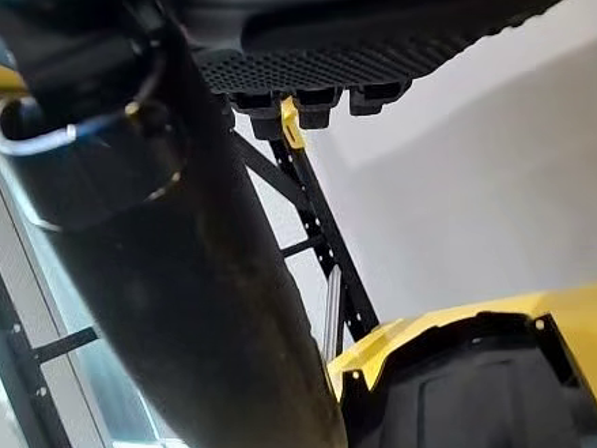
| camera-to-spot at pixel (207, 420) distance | 7 centimeters |
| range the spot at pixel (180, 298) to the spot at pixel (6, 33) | 4 centimeters |
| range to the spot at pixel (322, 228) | 72 centimeters |
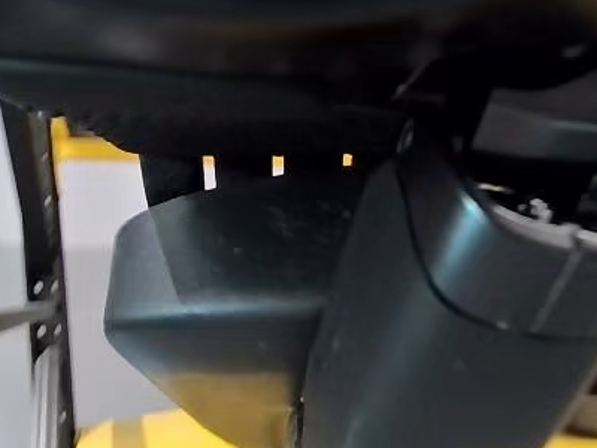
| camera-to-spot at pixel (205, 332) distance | 8 centimeters |
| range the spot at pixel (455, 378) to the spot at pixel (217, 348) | 4 centimeters |
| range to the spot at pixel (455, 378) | 6 centimeters |
